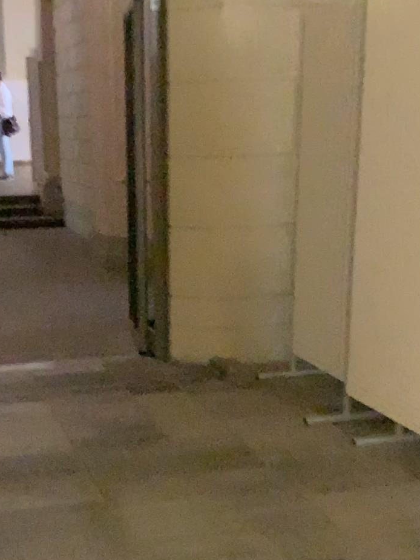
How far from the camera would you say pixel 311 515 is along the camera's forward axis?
3.58 metres

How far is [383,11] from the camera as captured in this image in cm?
425

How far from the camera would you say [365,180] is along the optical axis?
14.6 ft

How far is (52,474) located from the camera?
398 cm

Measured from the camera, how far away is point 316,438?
444cm

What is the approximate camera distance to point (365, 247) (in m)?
4.50

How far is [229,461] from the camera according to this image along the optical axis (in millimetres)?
4147
